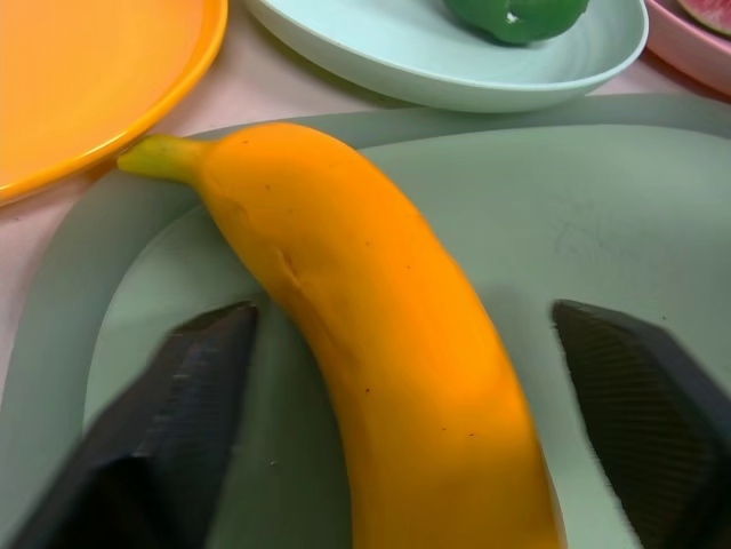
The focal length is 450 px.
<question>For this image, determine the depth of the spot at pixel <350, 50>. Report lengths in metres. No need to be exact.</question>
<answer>0.13 m</answer>
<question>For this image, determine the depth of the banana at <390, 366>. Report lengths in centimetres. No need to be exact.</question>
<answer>8 cm</answer>
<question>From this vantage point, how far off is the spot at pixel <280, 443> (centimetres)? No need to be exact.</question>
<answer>9 cm</answer>
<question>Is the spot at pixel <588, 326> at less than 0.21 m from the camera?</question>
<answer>Yes</answer>
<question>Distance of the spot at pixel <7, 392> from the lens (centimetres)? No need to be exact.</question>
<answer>9 cm</answer>
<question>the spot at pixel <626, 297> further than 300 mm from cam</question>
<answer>No</answer>
